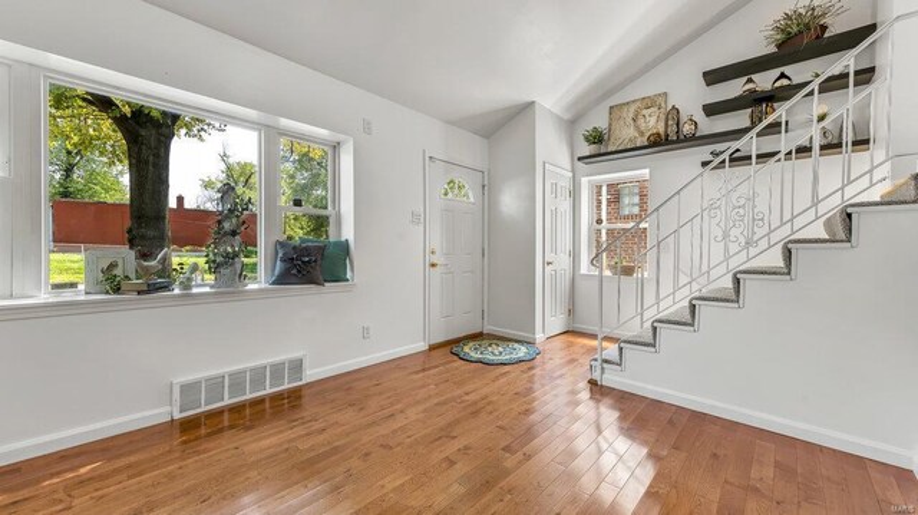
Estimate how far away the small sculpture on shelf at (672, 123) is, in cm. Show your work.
Edges: (673, 105), (671, 141)
True size ≈ 39.8 cm
Apparent size = √((673 - 671)² + (141 - 105)²) = 36 px
Focal length ≈ 370 px
Distance = focal length × true size / apparent size = 370 × 39.8 / 36 = 409.1 cm
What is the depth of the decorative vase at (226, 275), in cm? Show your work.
Edges: (236, 257), (236, 288)
True size ≈ 23.3 cm
Apparent size = 288 - 257 = 31 px
Distance = focal length × true size / apparent size = 370 × 23.3 / 31 = 278.1 cm
